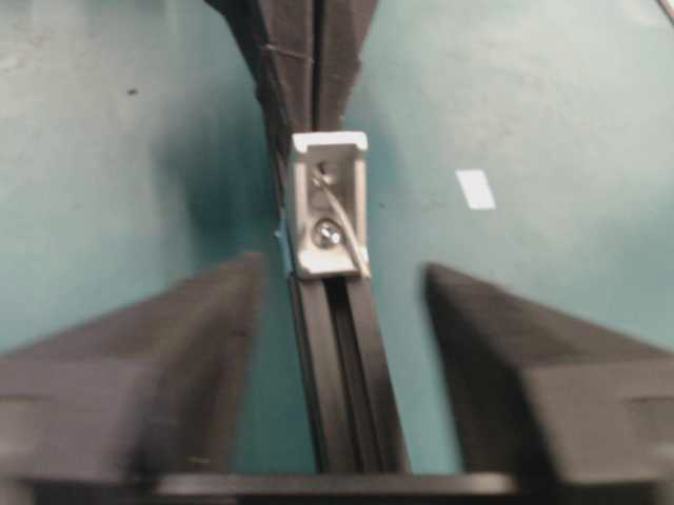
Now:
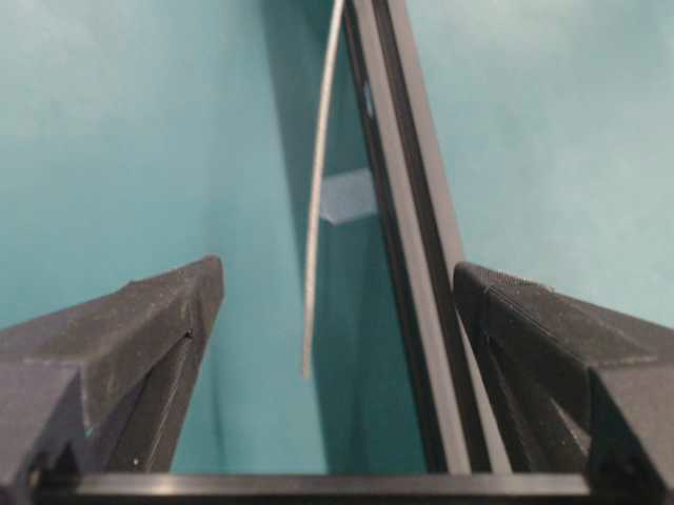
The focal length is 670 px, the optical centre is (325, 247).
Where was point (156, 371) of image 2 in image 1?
on the gripper
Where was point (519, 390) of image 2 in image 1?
on the gripper
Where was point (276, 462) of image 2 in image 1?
out of view
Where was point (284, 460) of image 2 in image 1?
out of view
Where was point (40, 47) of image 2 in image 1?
out of view
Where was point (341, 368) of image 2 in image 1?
out of view
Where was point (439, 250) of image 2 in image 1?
moved
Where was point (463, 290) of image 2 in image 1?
on the gripper
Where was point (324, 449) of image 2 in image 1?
out of view
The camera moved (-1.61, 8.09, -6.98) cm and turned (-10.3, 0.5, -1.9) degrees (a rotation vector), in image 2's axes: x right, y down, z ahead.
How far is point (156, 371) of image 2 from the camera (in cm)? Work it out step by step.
Match in image 1: it moves with the camera, so can't triangulate
Depth by eye ≈ 14.0 cm
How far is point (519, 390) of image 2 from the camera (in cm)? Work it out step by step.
Match in image 1: it moves with the camera, so can't triangulate
Depth by eye ≈ 13.3 cm
